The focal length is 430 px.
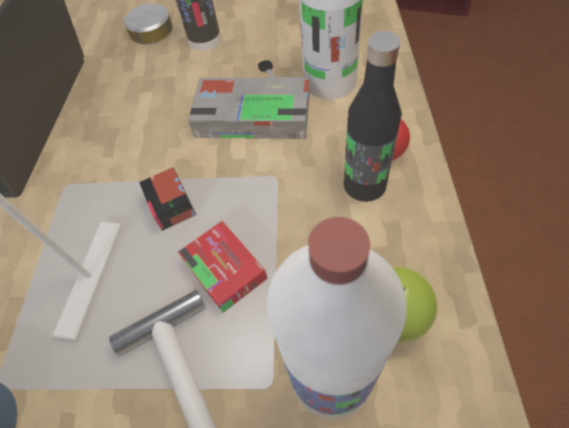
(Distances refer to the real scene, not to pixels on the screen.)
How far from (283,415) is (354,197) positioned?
0.286 meters

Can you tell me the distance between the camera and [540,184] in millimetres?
1347

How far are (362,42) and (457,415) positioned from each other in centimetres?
60.4

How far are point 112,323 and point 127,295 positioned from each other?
0.038 m

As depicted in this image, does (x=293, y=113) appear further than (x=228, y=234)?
Yes

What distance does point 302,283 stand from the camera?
0.233m

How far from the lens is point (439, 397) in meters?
0.450

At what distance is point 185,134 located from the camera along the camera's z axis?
677 millimetres

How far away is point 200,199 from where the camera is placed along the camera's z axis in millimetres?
608

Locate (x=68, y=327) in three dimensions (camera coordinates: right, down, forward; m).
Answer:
(-0.259, 0.135, 0.511)

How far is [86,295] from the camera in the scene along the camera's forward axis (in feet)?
1.740

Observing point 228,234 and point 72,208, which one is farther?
point 72,208

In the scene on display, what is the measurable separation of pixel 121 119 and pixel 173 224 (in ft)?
0.789

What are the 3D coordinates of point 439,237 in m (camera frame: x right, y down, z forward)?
(0.198, 0.030, 0.546)

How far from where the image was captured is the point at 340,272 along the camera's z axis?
0.651 feet

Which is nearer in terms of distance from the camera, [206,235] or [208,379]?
[208,379]

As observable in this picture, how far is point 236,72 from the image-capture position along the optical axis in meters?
0.744

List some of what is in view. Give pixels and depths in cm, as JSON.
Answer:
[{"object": "can", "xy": [148, 24], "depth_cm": 78.1}, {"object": "box", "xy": [223, 266], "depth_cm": 51.9}, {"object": "laptop", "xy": [23, 82], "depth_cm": 61.0}]
